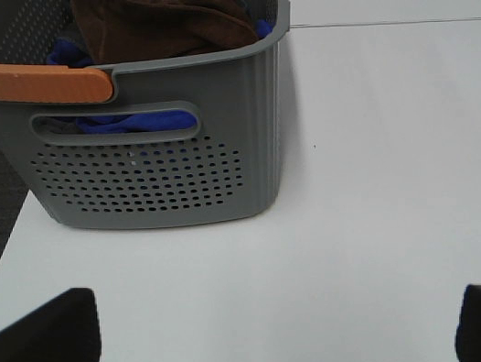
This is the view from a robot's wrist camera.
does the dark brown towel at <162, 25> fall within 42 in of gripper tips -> yes
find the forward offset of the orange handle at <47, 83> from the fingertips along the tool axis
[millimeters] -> 212 mm
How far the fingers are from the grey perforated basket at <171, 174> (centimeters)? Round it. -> 29 cm
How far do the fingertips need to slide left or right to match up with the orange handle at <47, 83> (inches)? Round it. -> 6 in to the left
